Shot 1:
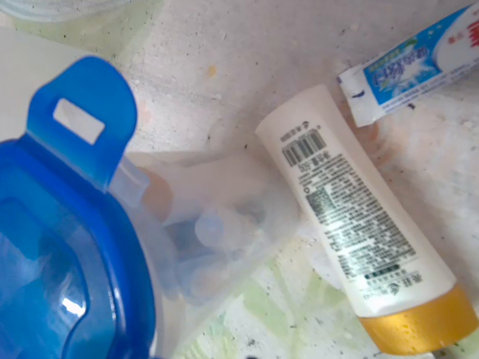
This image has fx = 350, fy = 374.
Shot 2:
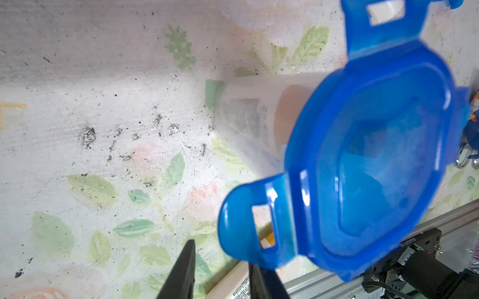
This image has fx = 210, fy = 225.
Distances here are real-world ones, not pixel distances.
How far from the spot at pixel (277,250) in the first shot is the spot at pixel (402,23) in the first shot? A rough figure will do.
about 0.12 meters
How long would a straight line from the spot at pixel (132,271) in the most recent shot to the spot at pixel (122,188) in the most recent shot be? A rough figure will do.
about 0.09 meters
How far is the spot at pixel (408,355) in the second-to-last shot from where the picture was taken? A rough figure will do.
about 0.18 meters
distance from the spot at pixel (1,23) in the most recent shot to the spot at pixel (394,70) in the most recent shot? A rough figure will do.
about 0.23 meters
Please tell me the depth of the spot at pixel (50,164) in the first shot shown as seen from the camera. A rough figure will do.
about 0.09 meters
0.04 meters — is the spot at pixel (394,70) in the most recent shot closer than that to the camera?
no
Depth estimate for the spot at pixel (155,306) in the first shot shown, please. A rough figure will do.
about 0.09 meters
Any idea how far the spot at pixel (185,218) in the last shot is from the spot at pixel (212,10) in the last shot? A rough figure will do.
about 0.19 meters
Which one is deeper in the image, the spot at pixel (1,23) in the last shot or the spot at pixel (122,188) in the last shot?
the spot at pixel (122,188) in the last shot
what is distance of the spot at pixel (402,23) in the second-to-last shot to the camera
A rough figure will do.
about 0.19 meters
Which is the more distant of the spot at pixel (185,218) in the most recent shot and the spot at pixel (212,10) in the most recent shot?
the spot at pixel (185,218) in the most recent shot
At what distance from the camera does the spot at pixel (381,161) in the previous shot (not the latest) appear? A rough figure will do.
about 0.20 meters
